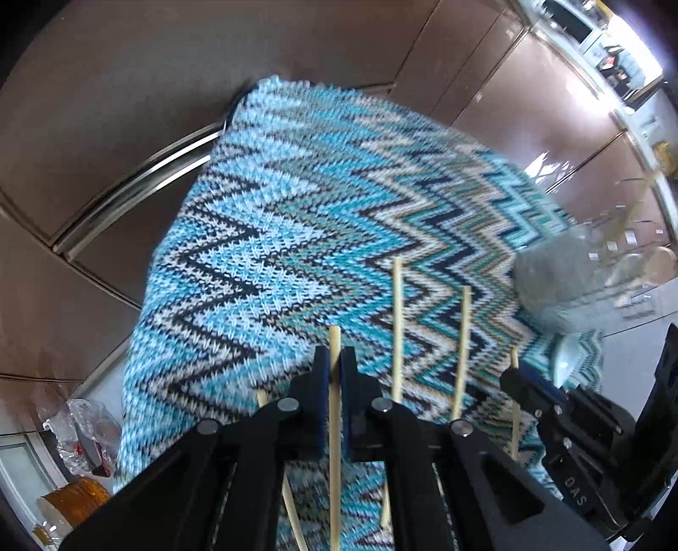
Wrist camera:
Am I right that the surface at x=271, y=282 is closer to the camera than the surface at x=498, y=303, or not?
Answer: Yes
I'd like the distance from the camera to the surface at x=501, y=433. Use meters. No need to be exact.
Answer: Roughly 0.16m from the viewpoint.
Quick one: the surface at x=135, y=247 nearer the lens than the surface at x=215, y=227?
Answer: No
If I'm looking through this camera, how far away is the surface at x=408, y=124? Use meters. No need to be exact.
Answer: Approximately 0.24m.
